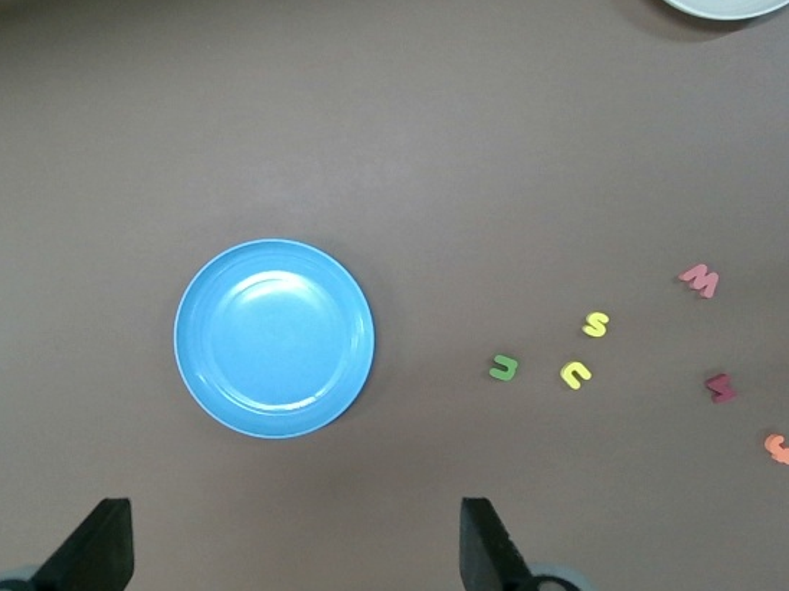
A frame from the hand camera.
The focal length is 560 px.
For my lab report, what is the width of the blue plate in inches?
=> 7.8 inches
